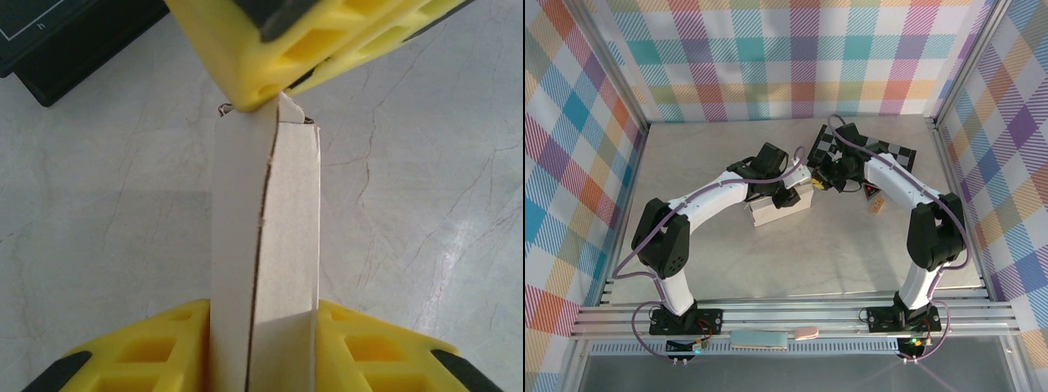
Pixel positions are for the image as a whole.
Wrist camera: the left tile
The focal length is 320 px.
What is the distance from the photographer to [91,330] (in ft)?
0.662

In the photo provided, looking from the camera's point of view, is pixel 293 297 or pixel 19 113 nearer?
pixel 293 297

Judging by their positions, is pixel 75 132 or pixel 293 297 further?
pixel 75 132

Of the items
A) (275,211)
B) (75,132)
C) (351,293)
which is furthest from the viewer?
(75,132)

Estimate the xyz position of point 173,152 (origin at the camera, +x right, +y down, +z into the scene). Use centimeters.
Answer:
(-5.8, -3.1, 22.2)

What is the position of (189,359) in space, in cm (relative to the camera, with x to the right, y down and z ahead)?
(-1.3, 3.2, 6.3)

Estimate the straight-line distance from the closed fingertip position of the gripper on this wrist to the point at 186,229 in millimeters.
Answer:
129

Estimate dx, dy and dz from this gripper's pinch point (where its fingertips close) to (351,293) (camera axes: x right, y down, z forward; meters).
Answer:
(0.059, 0.026, 0.110)

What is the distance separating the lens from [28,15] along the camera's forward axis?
0.647ft

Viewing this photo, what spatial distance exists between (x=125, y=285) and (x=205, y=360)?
0.149m

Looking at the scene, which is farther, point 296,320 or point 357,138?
point 357,138

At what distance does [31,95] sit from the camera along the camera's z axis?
0.762ft

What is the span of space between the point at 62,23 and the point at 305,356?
0.754 ft

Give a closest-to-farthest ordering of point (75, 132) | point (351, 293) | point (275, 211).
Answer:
point (275, 211), point (351, 293), point (75, 132)

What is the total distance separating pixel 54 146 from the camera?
225 millimetres

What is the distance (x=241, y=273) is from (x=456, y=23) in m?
0.266

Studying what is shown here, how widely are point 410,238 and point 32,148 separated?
0.266 metres

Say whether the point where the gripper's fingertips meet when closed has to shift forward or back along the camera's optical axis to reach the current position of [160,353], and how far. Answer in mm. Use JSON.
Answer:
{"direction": "back", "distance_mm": 21}

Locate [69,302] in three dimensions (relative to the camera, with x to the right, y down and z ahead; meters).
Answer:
(-0.121, 0.068, 0.205)

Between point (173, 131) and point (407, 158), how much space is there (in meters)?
0.163

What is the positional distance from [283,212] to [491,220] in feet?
0.661

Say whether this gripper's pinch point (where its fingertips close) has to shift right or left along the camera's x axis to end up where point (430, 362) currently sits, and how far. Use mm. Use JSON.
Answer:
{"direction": "right", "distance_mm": 32}

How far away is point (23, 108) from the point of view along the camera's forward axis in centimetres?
23.1

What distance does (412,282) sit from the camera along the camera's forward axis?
0.203 meters

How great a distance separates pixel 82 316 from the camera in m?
0.203

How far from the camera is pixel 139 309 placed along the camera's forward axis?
204mm

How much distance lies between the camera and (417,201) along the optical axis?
0.212 m
